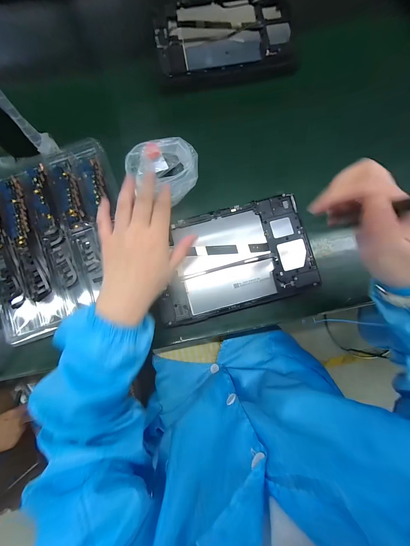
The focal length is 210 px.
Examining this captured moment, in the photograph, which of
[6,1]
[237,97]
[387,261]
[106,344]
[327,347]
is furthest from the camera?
[327,347]

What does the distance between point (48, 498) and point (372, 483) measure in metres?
0.295

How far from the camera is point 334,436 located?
214 mm

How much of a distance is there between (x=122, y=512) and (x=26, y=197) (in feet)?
1.408

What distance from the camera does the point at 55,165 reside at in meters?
0.356

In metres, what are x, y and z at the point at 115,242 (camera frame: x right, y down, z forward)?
(-0.095, -0.032, 0.226)

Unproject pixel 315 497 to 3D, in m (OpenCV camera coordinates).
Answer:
(0.087, 0.177, 0.162)

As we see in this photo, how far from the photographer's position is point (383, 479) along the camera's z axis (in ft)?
0.557

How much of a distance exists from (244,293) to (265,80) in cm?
35.4

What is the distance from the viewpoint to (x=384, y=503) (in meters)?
0.157

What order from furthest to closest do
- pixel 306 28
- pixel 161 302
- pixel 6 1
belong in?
pixel 6 1, pixel 306 28, pixel 161 302

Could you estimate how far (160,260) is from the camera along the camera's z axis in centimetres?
23.1

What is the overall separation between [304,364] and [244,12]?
0.654m

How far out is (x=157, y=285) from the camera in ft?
0.761

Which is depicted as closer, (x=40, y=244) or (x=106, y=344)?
(x=106, y=344)

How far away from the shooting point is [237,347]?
44.5cm

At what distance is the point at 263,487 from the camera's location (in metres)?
0.195

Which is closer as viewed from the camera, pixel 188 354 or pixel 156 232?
pixel 156 232

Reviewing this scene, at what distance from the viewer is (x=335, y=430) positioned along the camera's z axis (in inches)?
8.60

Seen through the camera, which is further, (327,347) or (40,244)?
(327,347)

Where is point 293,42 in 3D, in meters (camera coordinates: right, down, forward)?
(0.153, -0.397, 0.395)

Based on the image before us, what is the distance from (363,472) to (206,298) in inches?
9.26

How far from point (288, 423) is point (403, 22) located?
2.454ft
